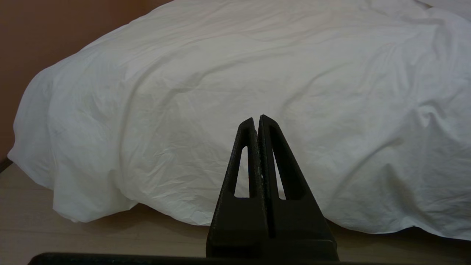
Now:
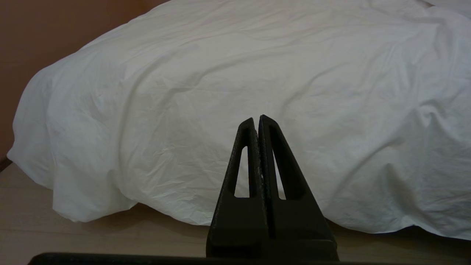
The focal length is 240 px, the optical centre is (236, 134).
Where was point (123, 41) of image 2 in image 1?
[124, 42]
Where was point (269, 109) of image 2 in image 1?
[270, 110]
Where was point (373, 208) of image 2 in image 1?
[373, 209]
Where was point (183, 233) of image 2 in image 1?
[183, 234]
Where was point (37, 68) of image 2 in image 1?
[38, 69]
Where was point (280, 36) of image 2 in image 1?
[280, 37]
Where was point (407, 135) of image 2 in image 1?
[406, 135]
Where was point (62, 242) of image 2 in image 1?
[62, 242]
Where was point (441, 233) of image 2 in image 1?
[442, 234]
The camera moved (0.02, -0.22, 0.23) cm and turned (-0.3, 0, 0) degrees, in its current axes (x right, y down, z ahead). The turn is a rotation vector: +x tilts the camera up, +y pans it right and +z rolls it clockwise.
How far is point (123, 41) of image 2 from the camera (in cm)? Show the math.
Same point in image 1: (124, 42)
Lens distortion: small
With the camera's turn undone = (124, 42) rotated by (0.3, 0, 0) degrees = (124, 41)
Disparity in x = 124 − 123 = 1 px, too small to triangulate
Depth ≈ 66.9 cm
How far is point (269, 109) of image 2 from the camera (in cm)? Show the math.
Same point in image 1: (270, 110)
Lens distortion: small
With the camera's turn undone = (270, 110) rotated by (0.3, 0, 0) degrees = (270, 109)
Disparity in x = 270 − 269 = 1 px, too small to triangulate
Depth ≈ 49.8 cm
